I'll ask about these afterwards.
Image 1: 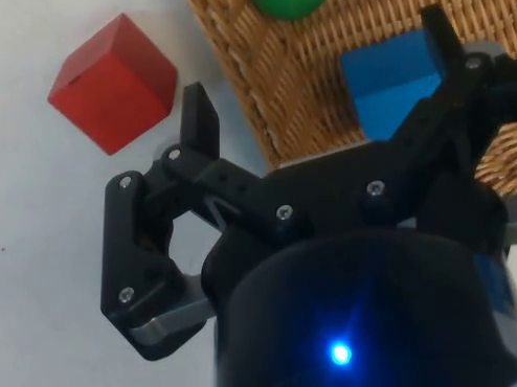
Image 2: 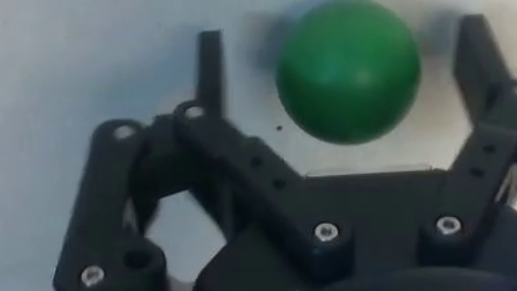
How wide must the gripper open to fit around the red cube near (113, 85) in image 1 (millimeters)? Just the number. 67
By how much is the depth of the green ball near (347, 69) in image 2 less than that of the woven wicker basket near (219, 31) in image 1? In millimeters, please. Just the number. 84
